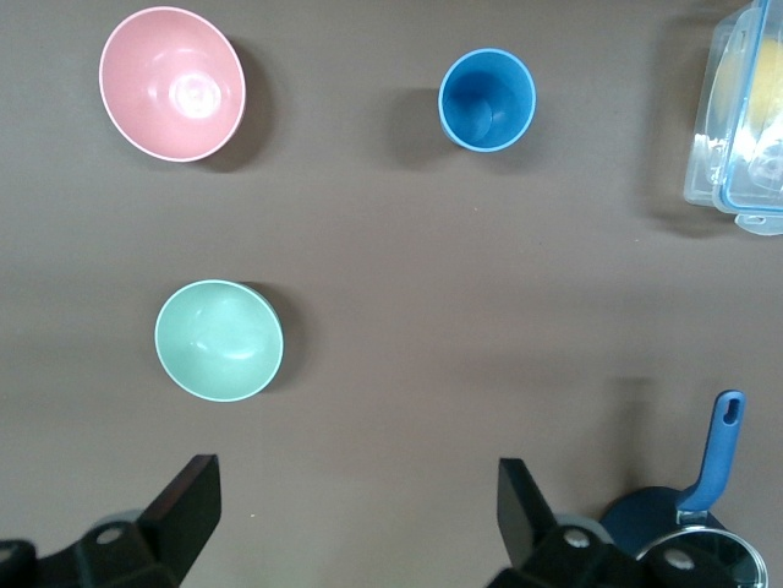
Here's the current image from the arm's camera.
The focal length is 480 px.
**How much is the width of the green bowl in m?**
Around 0.132 m, I'd say.

**In three-dimensional space, how far apart are the green bowl at [218, 333] and the blue handle at [702, 495] in m?**
The distance is about 0.570 m.

